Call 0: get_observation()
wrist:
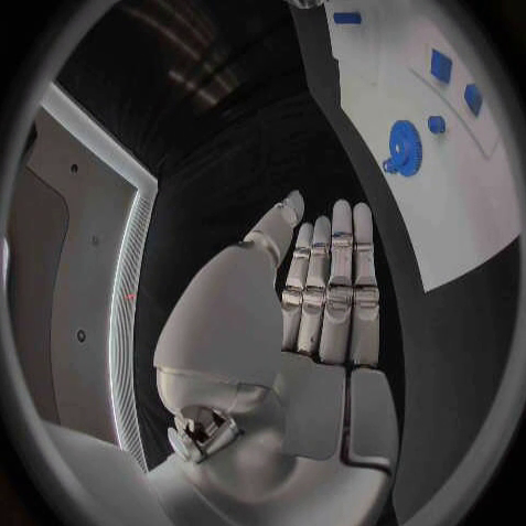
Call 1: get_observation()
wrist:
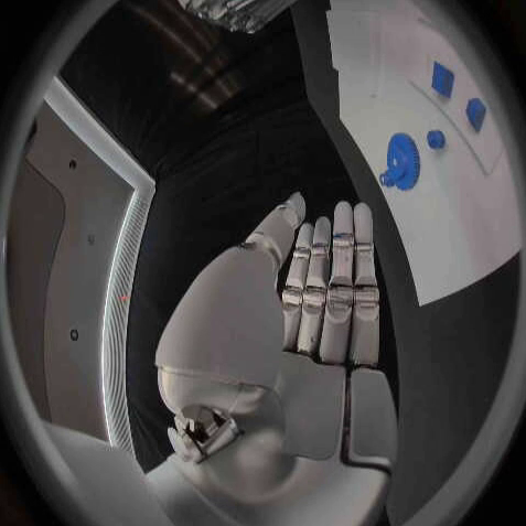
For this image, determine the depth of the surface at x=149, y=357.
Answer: The camera is 0.893m from the surface at x=149, y=357.
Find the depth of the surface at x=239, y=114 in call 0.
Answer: 1.185m from the camera.
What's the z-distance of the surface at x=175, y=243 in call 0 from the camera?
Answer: Approximately 1.109m.
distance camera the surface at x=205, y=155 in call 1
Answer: Depth: 1.263m.
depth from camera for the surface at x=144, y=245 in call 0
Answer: That's 1.274m.
